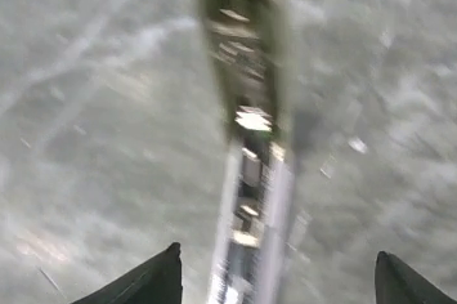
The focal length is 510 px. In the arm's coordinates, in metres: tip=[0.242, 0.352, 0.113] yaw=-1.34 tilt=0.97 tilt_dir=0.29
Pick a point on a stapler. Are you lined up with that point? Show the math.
Stapler: pixel (245, 215)
Spot straight below the gripper: (302, 255)
Gap right in the picture ≈ -0.024 m
Gap up in the picture ≈ 0.018 m
Picture right, in the arm's axes = (cos(yaw), sin(yaw)) = (cos(-1.34), sin(-1.34)) = (0.229, -0.973)
Picture up, in the arm's axes = (-sin(yaw), cos(yaw)) = (0.973, 0.229)
Move = gap right · picture right + gap up · picture up = -0.024 · (0.229, -0.973) + 0.018 · (0.973, 0.229) = (0.012, 0.027) m
Goal = tip + move = (0.242, 0.352) + (0.012, 0.027) = (0.254, 0.379) m
Length of the move = √(0.012² + 0.027²) = 0.030 m
Lined up (within 0.02 m)? 0.030 ≥ 0.02, so no
